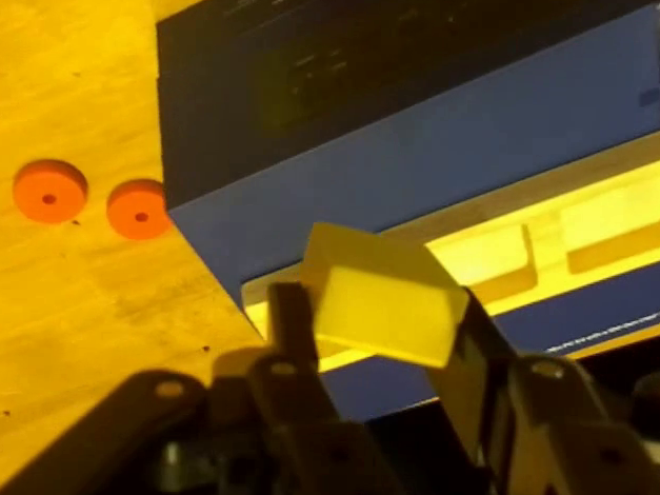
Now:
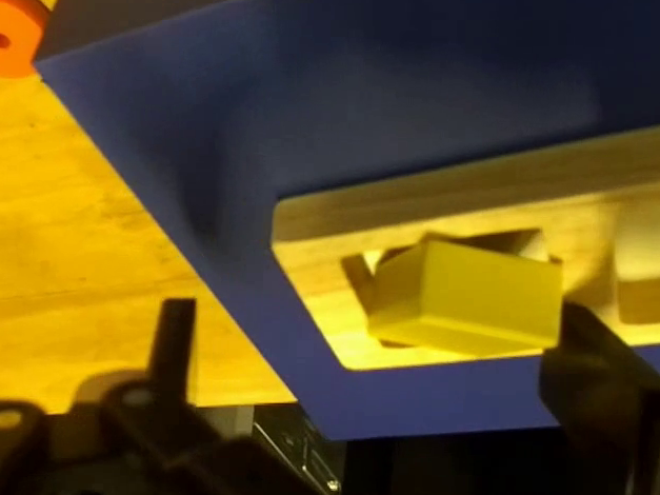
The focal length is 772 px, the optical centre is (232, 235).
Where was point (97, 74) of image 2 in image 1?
[203, 212]
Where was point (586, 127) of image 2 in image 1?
[458, 198]
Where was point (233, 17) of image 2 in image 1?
[278, 173]
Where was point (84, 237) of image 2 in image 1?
[101, 337]
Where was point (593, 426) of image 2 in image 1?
on the gripper
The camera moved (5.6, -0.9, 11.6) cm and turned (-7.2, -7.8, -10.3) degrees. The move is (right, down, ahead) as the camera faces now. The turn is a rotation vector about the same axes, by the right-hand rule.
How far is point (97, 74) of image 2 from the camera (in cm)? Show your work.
Match in image 1: (203, 212)
Lens distortion: small
Without the rotation = (203, 212) rotated by (7.2, 7.8, 10.3) degrees = (322, 119)
Shift in x = 322 - 97 = 225 px
Pixels from centre = 322 - 232 = 90 px
Depth = (focal length * move right - pixels from centre * move ahead) / shift = (772 * 5.6 - 90 * 11.6) / 225 = (4323.2 - 1044) / 225 = 3279.2 / 225 = 14.6 cm
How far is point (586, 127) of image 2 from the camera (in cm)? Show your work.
Match in image 1: (458, 198)
Lens distortion: small
Without the rotation = (458, 198) rotated by (7.2, 7.8, 10.3) degrees = (593, 149)
Shift in y = 149 - 127 = 22 px
Pixels from centre = 149 - 235 = -86 px
Depth = (focal length * move down - pixels from centre * move ahead) / shift = (772 * (-0.9) - (-86) * 11.6) / 22 = (-694.8 - (-997.6)) / 22 = 302.8 / 22 = 13.8 cm
